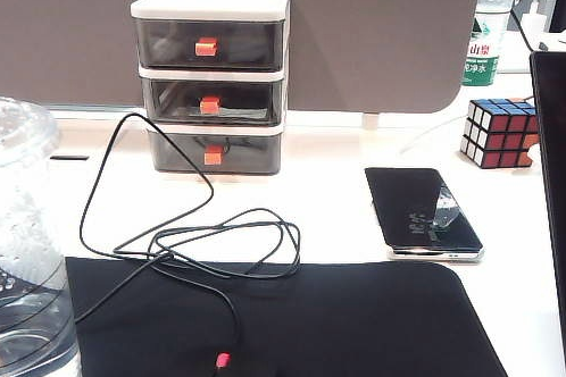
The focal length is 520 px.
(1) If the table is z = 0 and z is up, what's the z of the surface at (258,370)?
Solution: 0.022 m
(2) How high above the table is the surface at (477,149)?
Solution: 0.016 m
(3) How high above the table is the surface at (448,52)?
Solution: 0.092 m
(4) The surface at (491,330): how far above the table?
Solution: 0.000 m
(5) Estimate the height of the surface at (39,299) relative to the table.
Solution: 0.077 m
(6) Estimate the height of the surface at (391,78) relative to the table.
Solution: 0.063 m
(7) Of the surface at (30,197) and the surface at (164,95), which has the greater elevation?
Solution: the surface at (30,197)
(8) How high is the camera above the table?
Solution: 0.219 m
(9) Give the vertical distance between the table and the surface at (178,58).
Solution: 0.115 m
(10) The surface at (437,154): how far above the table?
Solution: 0.000 m
